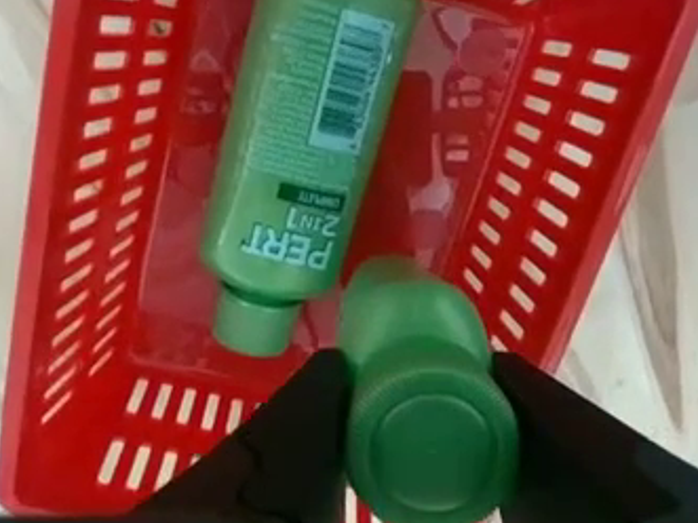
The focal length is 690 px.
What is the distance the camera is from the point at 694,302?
0.210m

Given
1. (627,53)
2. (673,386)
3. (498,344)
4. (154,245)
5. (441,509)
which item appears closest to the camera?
(441,509)

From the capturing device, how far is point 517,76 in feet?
0.590

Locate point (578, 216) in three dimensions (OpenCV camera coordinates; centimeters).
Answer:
(4.8, -0.9, 14.4)

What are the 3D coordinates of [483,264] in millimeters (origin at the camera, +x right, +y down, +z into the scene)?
(37, 1, 185)

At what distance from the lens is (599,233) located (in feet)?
0.452

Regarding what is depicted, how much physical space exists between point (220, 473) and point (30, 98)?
0.150m

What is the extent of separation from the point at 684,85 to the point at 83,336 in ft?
0.567

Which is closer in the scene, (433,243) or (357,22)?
(357,22)

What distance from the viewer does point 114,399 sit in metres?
0.187

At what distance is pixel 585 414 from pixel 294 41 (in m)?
0.107

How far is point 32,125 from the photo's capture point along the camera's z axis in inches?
7.21

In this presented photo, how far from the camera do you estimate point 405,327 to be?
96 mm

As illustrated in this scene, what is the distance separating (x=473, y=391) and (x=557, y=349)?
0.233 feet

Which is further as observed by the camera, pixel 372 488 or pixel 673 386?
pixel 673 386

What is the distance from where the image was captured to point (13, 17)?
0.174 m

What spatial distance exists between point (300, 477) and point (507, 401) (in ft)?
0.101

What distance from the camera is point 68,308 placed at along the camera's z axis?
6.06 inches

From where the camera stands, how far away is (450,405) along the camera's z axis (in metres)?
0.082

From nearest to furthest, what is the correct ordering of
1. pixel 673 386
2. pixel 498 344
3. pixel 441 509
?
1. pixel 441 509
2. pixel 498 344
3. pixel 673 386

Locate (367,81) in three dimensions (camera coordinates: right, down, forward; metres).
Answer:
(0.004, -0.041, 0.157)

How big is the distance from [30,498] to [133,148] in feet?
0.276

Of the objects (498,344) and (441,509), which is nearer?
(441,509)
